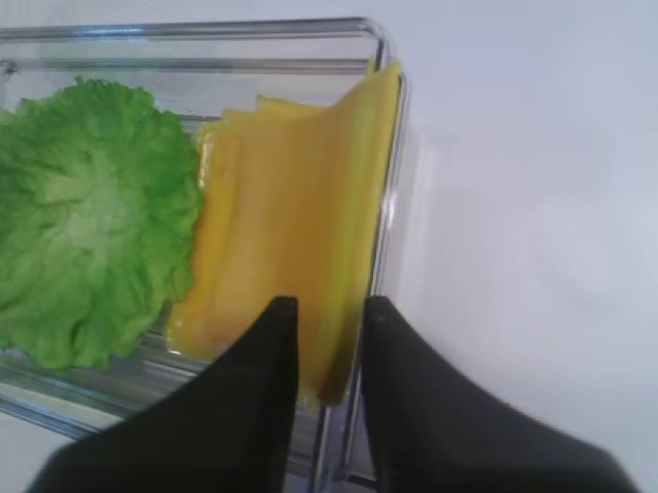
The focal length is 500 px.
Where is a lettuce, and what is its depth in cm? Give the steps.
Pixel: (93, 215)
Endpoints: (100, 80), (100, 368)
Size in pixels = 368 - 80 = 288 px
Real size: about 12.0 cm
Distance from the camera = focal length * real size / size in pixels = 500 * 12.0 / 288 = 20.8 cm
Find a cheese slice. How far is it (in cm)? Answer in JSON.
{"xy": [298, 225], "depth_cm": 16.5}
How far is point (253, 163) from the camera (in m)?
0.186
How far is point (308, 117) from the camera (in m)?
0.176
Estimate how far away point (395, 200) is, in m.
0.201
